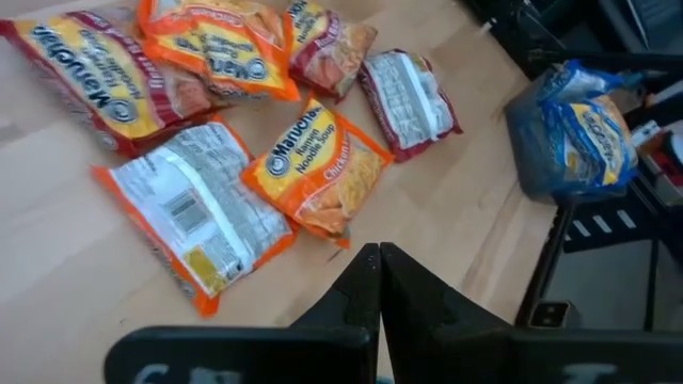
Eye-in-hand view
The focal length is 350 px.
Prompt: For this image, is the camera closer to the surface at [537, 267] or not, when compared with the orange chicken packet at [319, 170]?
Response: No

